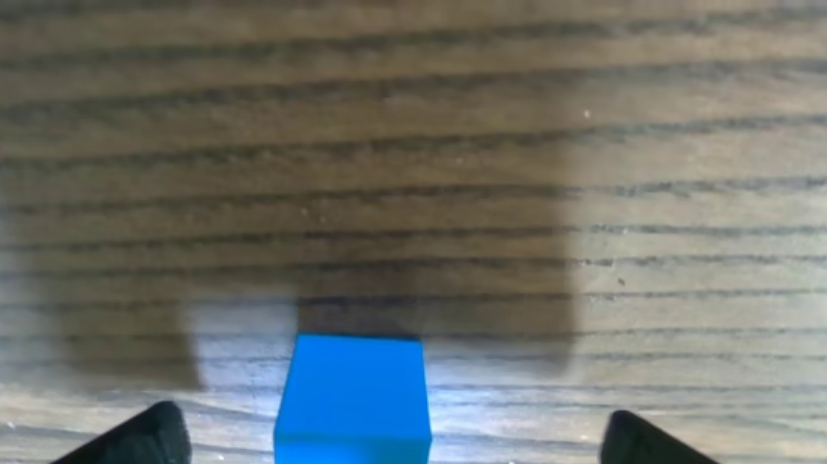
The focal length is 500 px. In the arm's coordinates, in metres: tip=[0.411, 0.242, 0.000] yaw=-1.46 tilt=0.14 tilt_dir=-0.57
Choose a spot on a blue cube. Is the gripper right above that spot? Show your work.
Blue cube: pixel (356, 435)
Spot straight below the gripper: (396, 427)
Gap right in the picture ~ -0.007 m
Gap up in the picture ~ 0.010 m
Picture right, in the arm's axes = (cos(yaw), sin(yaw)) = (cos(-1.46), sin(-1.46)) = (0.111, -0.994)
Picture up, in the arm's axes = (-sin(yaw), cos(yaw)) = (0.994, 0.111)
Move = gap right * picture right + gap up * picture up = -0.007 * (0.111, -0.994) + 0.010 * (0.994, 0.111) = (0.009, 0.008) m
Target = tip + move = (0.411, 0.242) + (0.009, 0.008) = (0.420, 0.250) m
Length of the move = sqrt(0.009**2 + 0.008**2) = 0.012 m
Lined up (within 0.02 m)? 0.012 < 0.02, so yes
